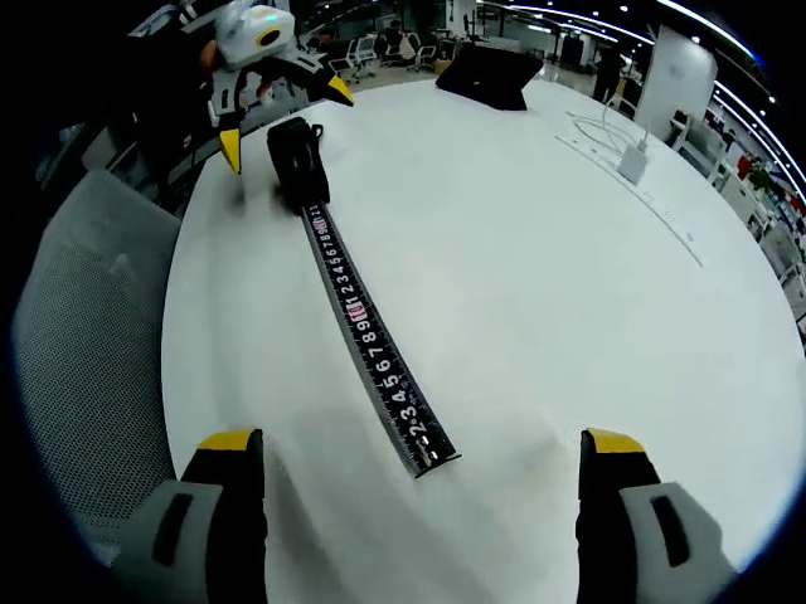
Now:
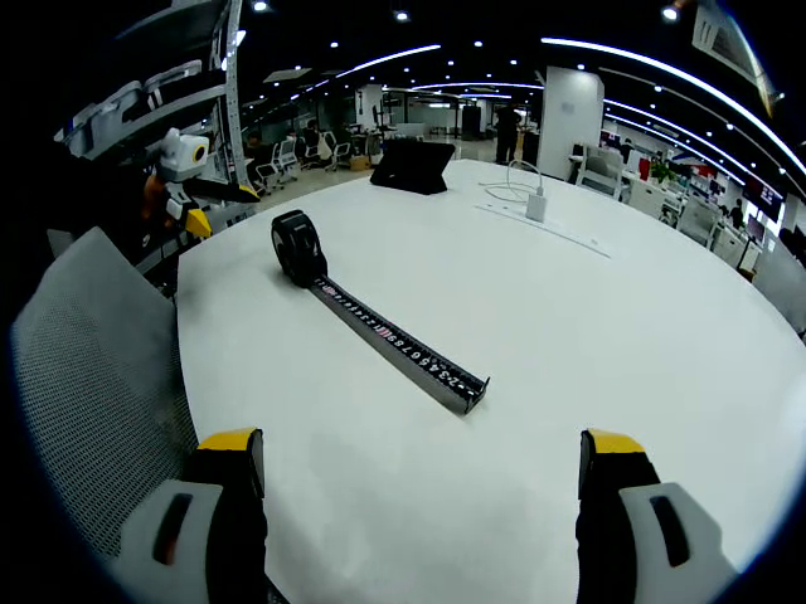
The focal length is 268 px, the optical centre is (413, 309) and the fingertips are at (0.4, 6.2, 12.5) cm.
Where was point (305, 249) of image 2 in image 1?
[296, 168]
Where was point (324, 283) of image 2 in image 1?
[318, 213]
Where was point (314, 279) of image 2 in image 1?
[309, 206]
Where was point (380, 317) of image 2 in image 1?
[361, 285]
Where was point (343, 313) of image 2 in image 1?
[321, 265]
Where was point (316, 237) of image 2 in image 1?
[315, 152]
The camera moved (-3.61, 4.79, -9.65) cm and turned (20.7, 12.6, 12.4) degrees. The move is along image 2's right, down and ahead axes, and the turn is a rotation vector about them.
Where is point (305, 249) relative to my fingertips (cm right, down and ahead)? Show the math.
In image 1: (296, 168)
Lens distortion: too large to triangulate
Depth by eye ~ 29.1 cm
Right of the camera ~ -12.7 cm
Down from the camera ~ -7.0 cm
From the fingertips = (right, down, depth) - fingertips = (-12.7, -7.0, 29.1) - (0.4, 6.2, 12.5) = (-13.1, -13.2, 16.6) cm
Is that point where the fingertips would close? no
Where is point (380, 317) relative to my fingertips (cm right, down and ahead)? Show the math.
In image 1: (361, 285)
Lens distortion: small
Without the rotation = (361, 285) rotated by (-20.7, -12.6, -12.4) degrees = (299, 406)
Disparity in y = 406 - 317 = 89 px
Pixels from centre = 406 - 309 = 97 px
Depth = (focal length * move down - pixels from centre * move ahead) / disparity = (268 * 4.79 - 97 * (-9.65)) / 89 = (1283.72 - (-936.05)) / 89 = 2219.77 / 89 = 24.9 cm
Right of the camera = (x - centre x) * depth / focal length = (380 - 413) * 24.9 / 268 = -3.1 cm
Down from the camera = (y - centre y) * depth / focal length = (317 - 309) * 24.9 / 268 = 0.7 cm
From the fingertips = (right, down, depth) - fingertips = (-3.1, 0.7, 24.9) - (0.4, 6.2, 12.5) = (-3.5, -5.5, 12.4) cm
Is that point where the fingertips would close? no
